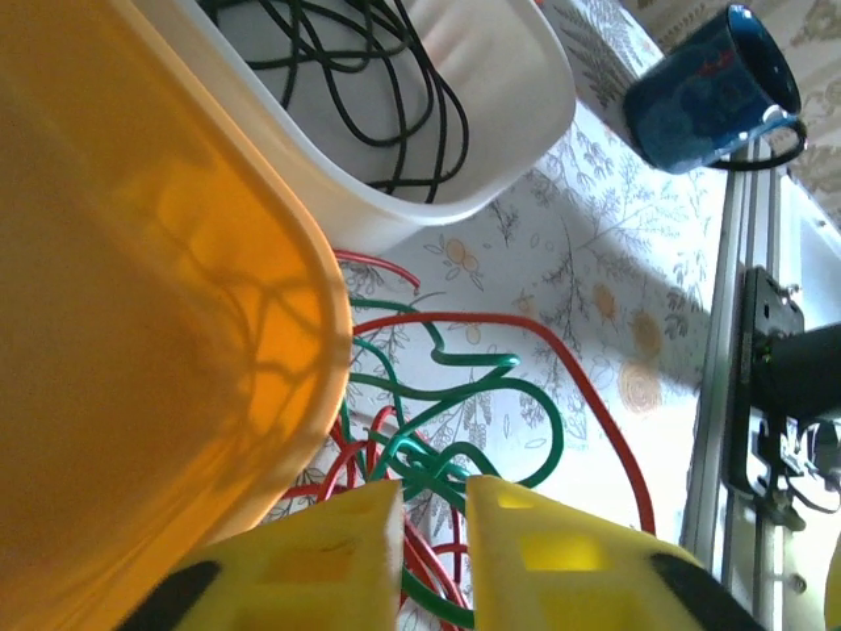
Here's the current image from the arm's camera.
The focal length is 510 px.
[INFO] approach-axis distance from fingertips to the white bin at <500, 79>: 21.1 cm.
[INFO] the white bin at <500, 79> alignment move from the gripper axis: Right by 3.5 cm; up by 6.7 cm.
